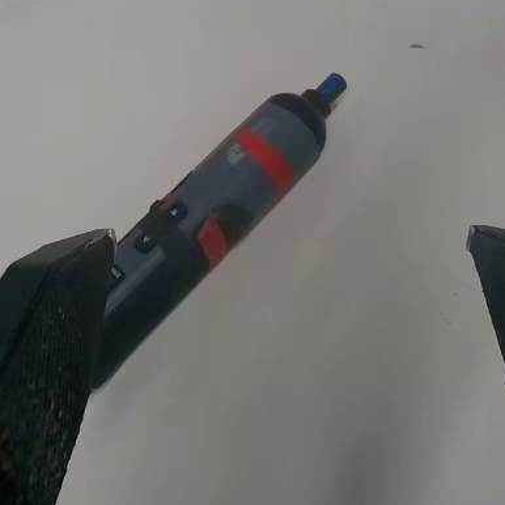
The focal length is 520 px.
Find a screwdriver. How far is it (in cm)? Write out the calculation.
Location: (226, 198)
Edges: (173, 190), (233, 247)
Size in pixels = sqrt((233 - 173)^2 + (247 - 190)^2) = 83 px
True size: about 3.2 cm
Distance = focal length * true size / size in pixels = 520 * 3.2 / 83 = 20.0 cm
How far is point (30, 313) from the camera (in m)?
0.066
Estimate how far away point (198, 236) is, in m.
0.193
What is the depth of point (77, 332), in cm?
8.0
